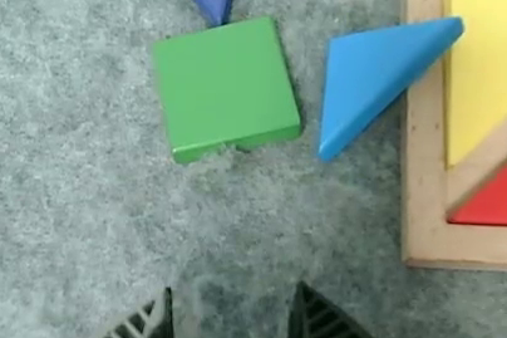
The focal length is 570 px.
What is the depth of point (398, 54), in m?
0.145
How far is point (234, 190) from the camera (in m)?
0.158
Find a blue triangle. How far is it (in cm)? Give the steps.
Location: (374, 64)
Edge pixels: (341, 36), (397, 96)
Apparent size = sqrt((397 - 341)^2 + (96 - 36)^2) = 82 px
Physical size ≈ 2.2 cm
Depth = focal length * physical size / apparent size = 570 * 2.2 / 82 = 15.3 cm
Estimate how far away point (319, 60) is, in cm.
16.3
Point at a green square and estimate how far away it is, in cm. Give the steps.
Location: (226, 92)
Edge pixels: (162, 104), (288, 75)
Apparent size = sqrt((288 - 162)^2 + (104 - 75)^2) = 129 px
Physical size ≈ 3.5 cm
Depth = focal length * physical size / apparent size = 570 * 3.5 / 129 = 15.5 cm
